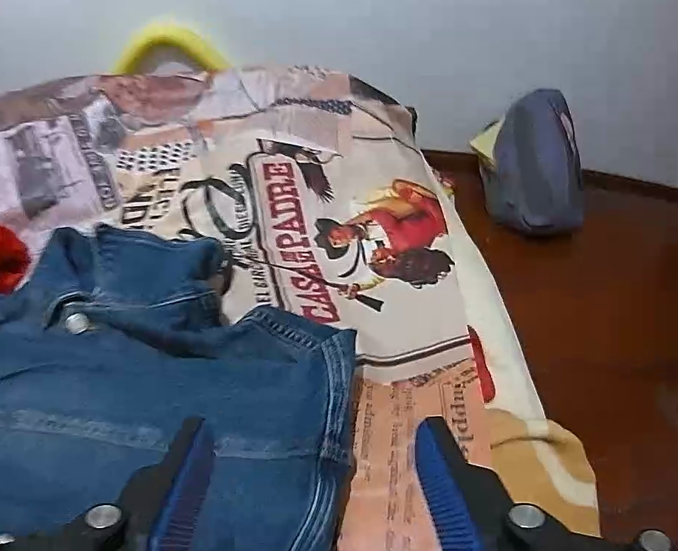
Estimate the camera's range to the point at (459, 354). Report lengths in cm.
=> Approximately 38.7 centimetres
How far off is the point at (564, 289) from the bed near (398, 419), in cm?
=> Approximately 102.8 centimetres
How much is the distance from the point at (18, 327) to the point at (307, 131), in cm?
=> Approximately 43.4 centimetres
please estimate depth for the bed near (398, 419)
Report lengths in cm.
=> Approximately 33.5 centimetres
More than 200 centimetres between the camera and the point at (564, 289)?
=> No
